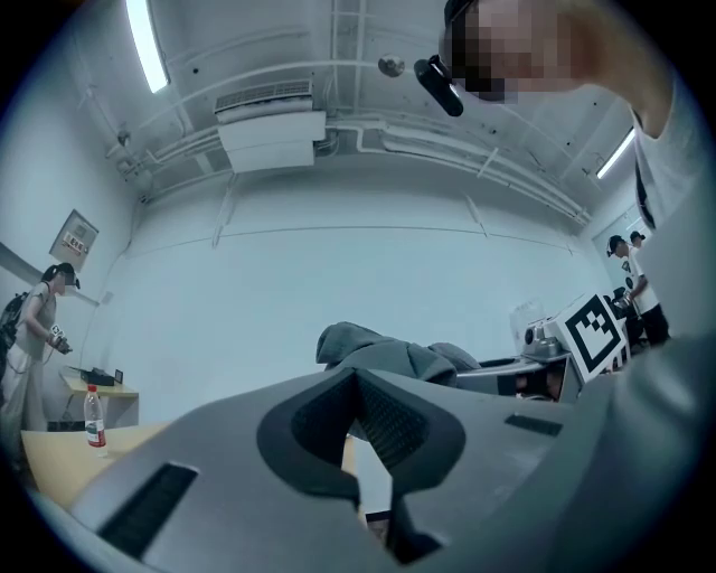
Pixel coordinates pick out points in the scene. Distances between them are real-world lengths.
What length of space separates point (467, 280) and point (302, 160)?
190.2cm

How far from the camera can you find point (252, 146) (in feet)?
3.811

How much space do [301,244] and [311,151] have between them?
3.133 feet

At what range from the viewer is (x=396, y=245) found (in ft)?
4.484

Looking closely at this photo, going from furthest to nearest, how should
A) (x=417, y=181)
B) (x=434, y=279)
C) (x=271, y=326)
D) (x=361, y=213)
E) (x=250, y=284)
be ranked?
(x=417, y=181), (x=361, y=213), (x=434, y=279), (x=250, y=284), (x=271, y=326)

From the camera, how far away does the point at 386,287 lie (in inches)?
47.81

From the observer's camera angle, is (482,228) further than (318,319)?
Yes

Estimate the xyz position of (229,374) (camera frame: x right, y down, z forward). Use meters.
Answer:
(-0.829, 0.574, 0.870)

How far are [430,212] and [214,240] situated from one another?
2.093 meters

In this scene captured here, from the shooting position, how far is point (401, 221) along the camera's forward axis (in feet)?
4.864

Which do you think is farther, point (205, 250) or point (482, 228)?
point (482, 228)

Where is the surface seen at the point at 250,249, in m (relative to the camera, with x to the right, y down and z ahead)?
(-0.885, -0.304, 1.239)

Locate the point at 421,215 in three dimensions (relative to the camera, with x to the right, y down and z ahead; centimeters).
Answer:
(63.0, -70.4, 155.9)

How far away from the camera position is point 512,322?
1.140 m

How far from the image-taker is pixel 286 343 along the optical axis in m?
1.000

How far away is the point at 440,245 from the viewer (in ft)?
4.638

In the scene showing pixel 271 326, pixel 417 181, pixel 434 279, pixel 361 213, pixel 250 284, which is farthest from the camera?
pixel 417 181

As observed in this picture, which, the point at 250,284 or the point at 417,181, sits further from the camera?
the point at 417,181

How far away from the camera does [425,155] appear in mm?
1349

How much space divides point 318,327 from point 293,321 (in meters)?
0.168

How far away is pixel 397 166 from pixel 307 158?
46.45 inches

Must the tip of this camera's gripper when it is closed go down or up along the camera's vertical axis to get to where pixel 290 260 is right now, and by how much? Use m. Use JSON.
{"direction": "up", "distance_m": 0.250}

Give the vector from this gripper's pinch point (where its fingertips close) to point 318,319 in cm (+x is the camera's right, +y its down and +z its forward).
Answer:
(-26.7, 16.7, 97.1)

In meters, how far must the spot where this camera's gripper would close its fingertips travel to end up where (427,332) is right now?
1.137

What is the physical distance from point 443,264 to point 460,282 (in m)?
0.206

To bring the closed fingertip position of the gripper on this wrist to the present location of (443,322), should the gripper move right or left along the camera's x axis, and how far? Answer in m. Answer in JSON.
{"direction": "right", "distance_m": 0.614}

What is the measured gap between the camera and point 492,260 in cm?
142.5
